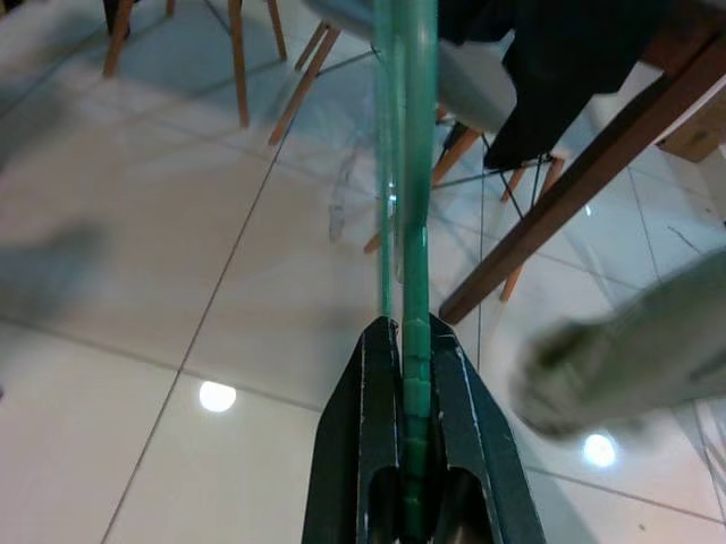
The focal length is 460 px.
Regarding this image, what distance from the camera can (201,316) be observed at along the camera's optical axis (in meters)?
0.923

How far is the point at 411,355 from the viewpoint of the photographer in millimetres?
78

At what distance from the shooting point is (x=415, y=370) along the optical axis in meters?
0.077

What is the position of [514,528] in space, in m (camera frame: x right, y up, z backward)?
(0.020, -0.035, -0.062)

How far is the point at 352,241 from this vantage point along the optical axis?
1.101 meters

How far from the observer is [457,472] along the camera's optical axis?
66 mm

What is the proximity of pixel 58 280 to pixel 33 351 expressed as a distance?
152 mm

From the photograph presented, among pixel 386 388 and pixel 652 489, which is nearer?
pixel 386 388

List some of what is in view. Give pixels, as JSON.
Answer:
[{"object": "teal wire", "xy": [416, 228]}]

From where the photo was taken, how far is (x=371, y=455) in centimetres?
6.8

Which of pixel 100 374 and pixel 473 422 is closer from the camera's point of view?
pixel 473 422

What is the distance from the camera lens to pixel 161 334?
2.913 feet

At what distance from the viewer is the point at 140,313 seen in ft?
2.983

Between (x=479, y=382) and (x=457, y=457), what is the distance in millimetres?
17

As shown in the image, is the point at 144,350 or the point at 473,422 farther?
the point at 144,350

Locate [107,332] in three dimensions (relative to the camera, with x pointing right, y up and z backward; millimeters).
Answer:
(-505, -118, -878)

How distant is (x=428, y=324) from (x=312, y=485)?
0.032 m

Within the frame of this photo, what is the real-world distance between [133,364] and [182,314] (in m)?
0.128
